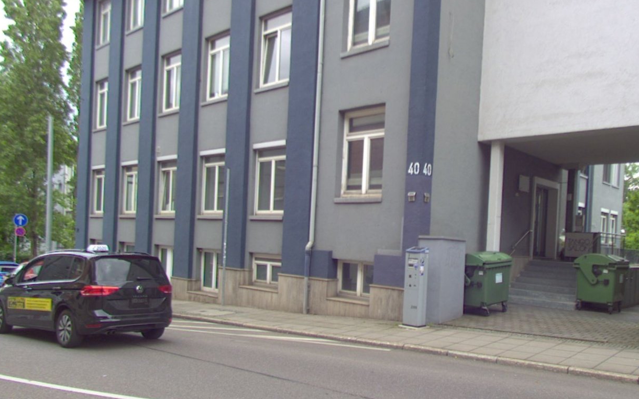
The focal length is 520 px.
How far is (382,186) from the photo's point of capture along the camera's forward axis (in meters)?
13.8

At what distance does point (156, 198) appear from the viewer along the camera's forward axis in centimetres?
2072

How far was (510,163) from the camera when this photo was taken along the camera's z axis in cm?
1520

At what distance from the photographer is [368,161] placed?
13.5m

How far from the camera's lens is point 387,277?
1215 centimetres

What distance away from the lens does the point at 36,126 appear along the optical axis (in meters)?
33.8

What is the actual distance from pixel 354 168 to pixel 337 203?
230 cm

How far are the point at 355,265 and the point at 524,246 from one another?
6020 mm

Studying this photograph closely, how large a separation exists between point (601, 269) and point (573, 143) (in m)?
3.61

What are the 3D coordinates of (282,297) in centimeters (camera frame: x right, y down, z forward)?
(-104, 269, 1464)

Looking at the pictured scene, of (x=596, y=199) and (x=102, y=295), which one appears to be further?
(x=596, y=199)

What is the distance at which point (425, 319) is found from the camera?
428 inches

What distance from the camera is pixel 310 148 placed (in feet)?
47.3

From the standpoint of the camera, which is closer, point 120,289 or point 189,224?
point 120,289

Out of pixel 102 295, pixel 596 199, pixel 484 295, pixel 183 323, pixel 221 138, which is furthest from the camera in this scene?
pixel 596 199

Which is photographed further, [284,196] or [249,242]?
[249,242]

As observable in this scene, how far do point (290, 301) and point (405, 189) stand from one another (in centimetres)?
471

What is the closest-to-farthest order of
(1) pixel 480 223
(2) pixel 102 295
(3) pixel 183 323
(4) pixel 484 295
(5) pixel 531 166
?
1. (2) pixel 102 295
2. (3) pixel 183 323
3. (4) pixel 484 295
4. (1) pixel 480 223
5. (5) pixel 531 166

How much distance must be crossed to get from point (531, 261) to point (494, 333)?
6.65 metres

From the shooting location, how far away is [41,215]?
111ft

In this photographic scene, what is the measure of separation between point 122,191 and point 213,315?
1053 cm

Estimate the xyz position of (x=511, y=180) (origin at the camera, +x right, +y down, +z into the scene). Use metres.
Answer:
(5.72, -0.56, 15.25)

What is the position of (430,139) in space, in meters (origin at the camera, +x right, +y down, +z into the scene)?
(2.56, -1.32, 11.97)
